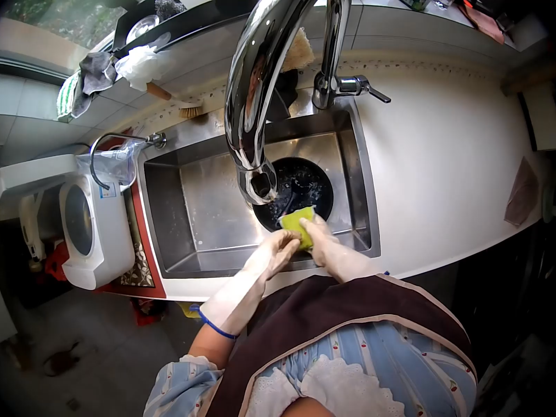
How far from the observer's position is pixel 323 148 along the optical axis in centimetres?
70.5

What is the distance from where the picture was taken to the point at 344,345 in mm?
221

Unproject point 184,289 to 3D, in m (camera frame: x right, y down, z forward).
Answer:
(-0.303, 0.266, 0.621)

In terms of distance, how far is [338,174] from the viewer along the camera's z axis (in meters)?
0.682

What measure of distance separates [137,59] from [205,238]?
669mm

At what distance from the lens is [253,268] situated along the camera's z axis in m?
0.415

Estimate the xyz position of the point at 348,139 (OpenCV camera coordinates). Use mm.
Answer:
(233, -225, 652)

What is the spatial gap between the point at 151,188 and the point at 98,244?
24.1 cm

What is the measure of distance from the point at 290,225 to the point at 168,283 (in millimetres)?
442

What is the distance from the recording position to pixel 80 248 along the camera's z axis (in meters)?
0.504

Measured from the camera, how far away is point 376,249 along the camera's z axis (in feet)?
1.622

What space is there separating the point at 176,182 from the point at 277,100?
1.656ft

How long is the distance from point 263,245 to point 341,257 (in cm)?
16.1

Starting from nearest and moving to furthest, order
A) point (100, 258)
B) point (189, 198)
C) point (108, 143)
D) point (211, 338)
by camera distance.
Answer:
point (211, 338)
point (100, 258)
point (108, 143)
point (189, 198)

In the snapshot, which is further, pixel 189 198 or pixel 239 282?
pixel 189 198

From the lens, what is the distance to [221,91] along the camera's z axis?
495mm

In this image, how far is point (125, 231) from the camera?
1.749ft

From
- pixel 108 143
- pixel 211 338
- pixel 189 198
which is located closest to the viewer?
pixel 211 338

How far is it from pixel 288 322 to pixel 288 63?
460 mm

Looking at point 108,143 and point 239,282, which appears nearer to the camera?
point 239,282

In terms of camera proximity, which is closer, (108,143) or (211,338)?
(211,338)

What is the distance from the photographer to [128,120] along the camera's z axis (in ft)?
1.633

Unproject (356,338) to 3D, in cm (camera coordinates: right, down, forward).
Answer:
(10.6, 17.0, 23.2)
